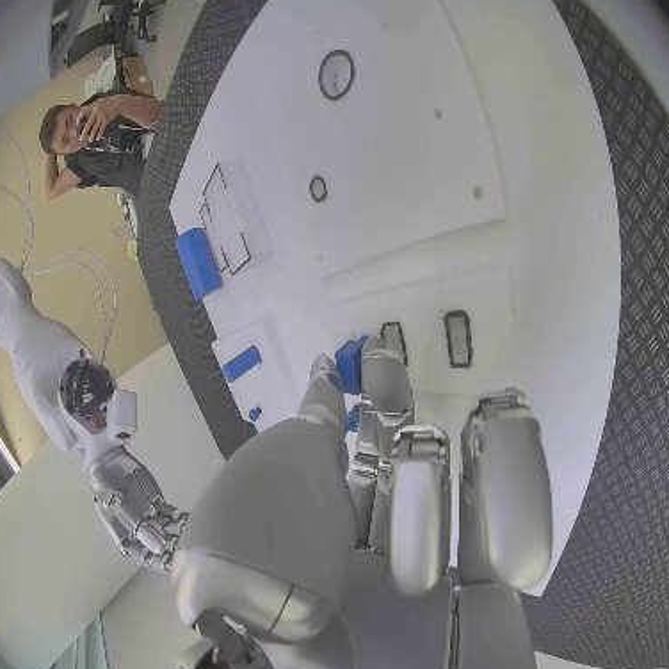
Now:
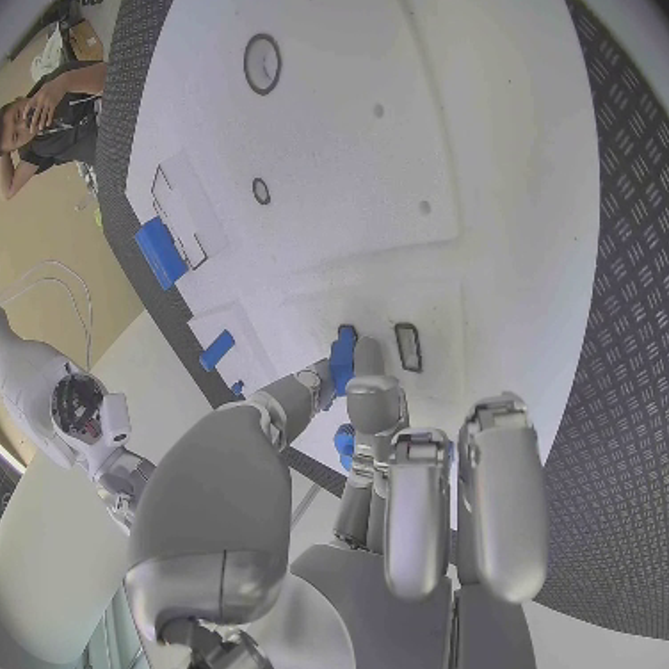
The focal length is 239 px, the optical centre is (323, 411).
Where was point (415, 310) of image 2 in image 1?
[467, 295]
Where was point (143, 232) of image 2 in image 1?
[184, 239]
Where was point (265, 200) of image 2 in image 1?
[322, 196]
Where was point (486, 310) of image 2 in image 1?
[532, 293]
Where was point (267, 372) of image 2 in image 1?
[290, 393]
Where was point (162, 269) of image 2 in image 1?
[197, 278]
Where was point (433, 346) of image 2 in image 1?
[482, 335]
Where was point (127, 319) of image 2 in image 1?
[145, 350]
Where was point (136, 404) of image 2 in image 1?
[142, 436]
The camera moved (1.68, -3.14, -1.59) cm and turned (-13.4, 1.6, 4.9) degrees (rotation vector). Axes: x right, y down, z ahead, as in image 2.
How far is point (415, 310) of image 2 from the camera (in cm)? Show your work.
Same point in image 1: (467, 295)
Lens distortion: too large to triangulate
Estimated depth ≈ 9.8 cm
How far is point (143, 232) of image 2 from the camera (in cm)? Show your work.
Same point in image 1: (184, 239)
Lens distortion: too large to triangulate
Estimated depth ≈ 17.2 cm
